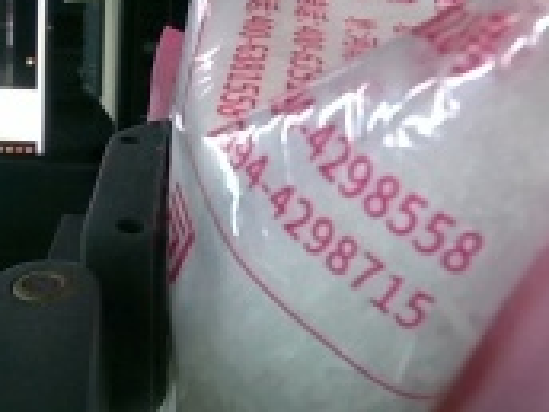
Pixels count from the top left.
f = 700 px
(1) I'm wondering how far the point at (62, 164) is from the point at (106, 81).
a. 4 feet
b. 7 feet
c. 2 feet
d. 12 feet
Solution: c.
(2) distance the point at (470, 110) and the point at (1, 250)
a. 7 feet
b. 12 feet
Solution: a.
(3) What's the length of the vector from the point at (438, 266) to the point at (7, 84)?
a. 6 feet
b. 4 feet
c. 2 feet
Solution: a.
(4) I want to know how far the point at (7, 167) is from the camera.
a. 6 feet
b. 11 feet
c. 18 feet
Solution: a.
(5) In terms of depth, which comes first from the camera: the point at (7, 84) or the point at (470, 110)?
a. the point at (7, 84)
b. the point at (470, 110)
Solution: b.
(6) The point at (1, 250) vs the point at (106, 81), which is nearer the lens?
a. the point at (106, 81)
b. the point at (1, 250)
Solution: a.
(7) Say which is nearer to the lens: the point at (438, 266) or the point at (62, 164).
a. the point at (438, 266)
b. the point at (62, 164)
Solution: a.
